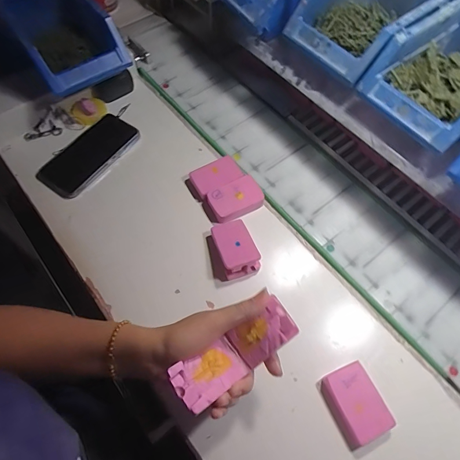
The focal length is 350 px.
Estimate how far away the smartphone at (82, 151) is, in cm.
50.5
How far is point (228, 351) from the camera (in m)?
0.307
